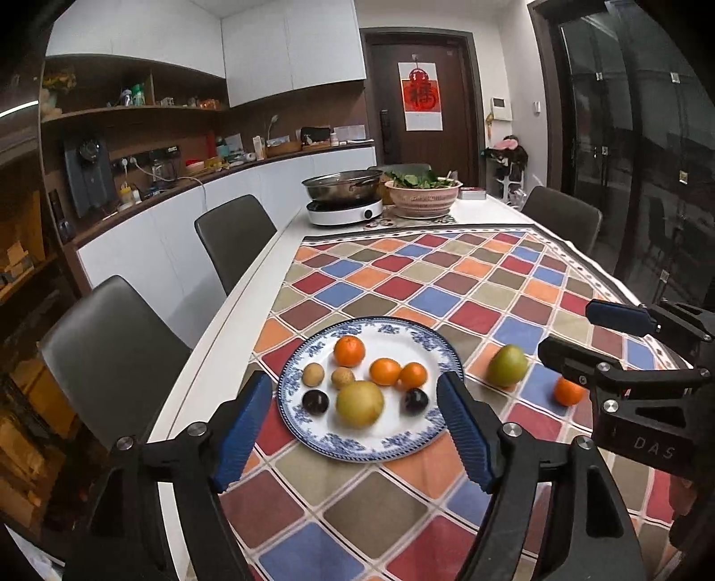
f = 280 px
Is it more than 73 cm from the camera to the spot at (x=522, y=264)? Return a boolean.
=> false
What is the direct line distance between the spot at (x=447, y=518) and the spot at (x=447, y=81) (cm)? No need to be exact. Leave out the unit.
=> 271
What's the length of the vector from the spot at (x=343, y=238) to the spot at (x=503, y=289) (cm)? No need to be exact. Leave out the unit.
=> 45
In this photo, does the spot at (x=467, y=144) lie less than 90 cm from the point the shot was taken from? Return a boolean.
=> false
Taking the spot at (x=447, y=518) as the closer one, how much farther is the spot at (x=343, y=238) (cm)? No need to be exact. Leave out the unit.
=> 57
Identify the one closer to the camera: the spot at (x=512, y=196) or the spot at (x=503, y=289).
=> spot at (x=503, y=289)
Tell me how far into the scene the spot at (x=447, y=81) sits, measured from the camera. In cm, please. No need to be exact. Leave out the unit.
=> 170
